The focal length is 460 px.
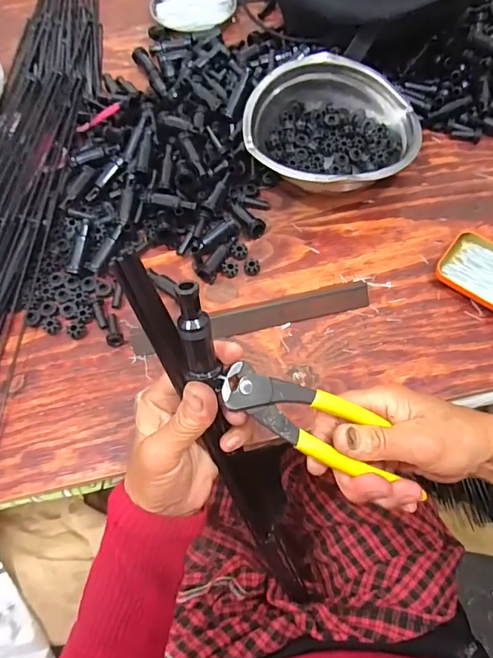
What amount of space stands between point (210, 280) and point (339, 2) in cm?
40.7

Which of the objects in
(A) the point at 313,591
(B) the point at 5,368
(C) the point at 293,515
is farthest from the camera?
(C) the point at 293,515

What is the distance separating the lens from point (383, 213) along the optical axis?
57.6cm

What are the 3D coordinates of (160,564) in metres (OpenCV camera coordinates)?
(-0.059, 0.163, 0.314)

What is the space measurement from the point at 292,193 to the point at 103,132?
0.892ft

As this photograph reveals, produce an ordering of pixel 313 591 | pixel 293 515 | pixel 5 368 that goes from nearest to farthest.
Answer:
pixel 5 368 → pixel 313 591 → pixel 293 515

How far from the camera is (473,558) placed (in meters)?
1.076

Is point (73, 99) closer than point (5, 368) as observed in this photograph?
No

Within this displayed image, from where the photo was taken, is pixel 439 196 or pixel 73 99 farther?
pixel 73 99

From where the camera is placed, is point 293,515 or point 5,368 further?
point 293,515

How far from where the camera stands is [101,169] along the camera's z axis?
598 millimetres

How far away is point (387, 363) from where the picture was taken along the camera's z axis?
19.10 inches

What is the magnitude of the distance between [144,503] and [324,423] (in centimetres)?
12.9

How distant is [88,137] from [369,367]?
1.586 ft

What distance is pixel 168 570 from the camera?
320mm

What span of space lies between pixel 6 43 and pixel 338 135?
600 mm

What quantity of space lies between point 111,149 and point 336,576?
0.606 meters

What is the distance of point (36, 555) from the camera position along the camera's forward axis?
81.9cm

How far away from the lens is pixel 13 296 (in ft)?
1.755

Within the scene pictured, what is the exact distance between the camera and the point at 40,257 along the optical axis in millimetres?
553

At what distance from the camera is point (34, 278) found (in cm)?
54.5

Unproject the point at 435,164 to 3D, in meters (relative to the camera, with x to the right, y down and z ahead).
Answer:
(0.255, -0.220, 0.606)

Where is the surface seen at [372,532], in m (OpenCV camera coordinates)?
(0.148, 0.239, 0.515)
